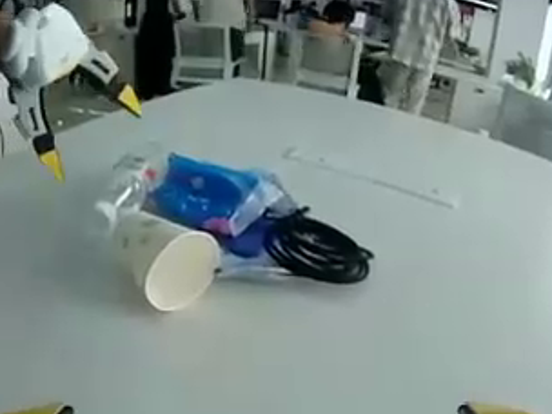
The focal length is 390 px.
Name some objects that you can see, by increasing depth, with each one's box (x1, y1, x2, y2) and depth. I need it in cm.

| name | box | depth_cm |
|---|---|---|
| white paper cup | [113, 212, 220, 312] | 30.7 |
| coiled black cable | [263, 209, 374, 285] | 38.2 |
| blue plastic package | [151, 154, 285, 238] | 41.5 |
| gray mesh chair | [292, 33, 363, 98] | 241.4 |
| green potted plant | [505, 53, 536, 89] | 256.6 |
| gray mesh chair | [172, 24, 243, 87] | 274.2 |

